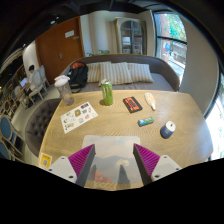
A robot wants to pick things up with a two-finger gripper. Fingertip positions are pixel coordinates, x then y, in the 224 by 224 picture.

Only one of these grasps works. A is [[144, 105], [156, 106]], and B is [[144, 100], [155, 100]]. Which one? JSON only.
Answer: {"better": "B", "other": "off_balance"}

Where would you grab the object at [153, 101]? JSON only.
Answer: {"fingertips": [[145, 101], [155, 101]]}

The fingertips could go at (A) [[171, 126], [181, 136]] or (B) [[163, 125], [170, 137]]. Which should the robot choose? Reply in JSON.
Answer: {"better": "B", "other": "finger_hits_object"}

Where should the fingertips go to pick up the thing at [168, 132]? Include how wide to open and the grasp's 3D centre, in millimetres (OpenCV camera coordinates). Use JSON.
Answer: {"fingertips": [[161, 125], [173, 135]], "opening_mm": 86, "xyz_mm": [276, 94, 368]}

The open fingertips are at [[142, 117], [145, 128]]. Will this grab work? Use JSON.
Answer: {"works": true}

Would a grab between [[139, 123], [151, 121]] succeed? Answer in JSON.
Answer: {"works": false, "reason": "too_narrow"}

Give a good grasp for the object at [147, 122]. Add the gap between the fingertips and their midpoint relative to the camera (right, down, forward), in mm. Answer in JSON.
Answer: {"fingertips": [[143, 117], [148, 128]], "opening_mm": 71, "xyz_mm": [171, 55, 425]}

